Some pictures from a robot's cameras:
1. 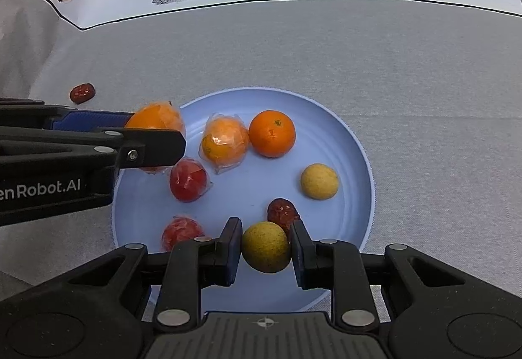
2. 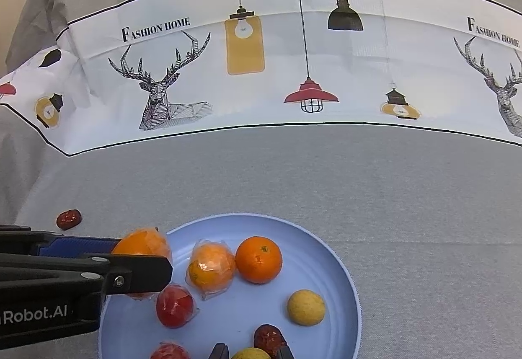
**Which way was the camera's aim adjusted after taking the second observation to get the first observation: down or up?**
Down

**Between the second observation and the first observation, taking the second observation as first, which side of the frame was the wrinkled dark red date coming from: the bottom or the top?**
The bottom

